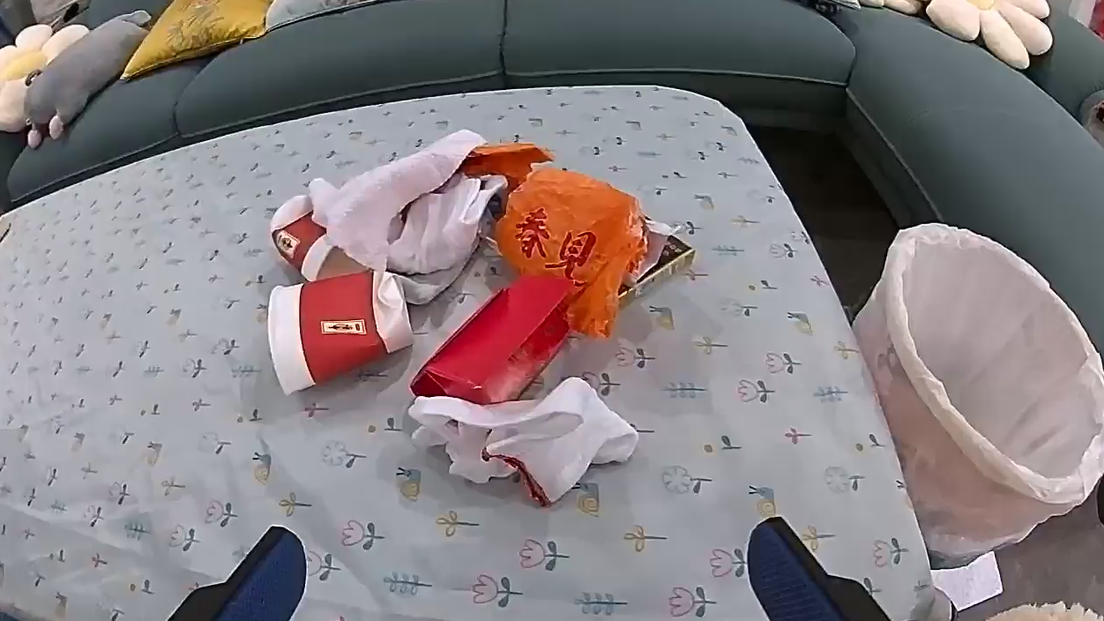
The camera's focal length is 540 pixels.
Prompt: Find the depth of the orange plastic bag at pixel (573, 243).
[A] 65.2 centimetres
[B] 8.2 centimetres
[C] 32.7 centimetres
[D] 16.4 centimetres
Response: C

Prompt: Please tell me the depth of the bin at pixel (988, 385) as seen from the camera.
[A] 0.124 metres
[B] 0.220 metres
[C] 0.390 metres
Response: C

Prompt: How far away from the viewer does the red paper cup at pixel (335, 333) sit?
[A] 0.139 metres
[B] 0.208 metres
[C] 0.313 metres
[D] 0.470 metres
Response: C

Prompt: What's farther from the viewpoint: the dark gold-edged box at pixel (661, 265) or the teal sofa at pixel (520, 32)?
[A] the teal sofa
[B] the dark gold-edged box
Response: A

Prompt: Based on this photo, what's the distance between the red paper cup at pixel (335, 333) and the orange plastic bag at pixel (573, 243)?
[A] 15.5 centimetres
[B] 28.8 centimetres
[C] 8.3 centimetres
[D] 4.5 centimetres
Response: A

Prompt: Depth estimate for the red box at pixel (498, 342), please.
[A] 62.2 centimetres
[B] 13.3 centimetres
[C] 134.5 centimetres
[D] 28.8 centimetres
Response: D

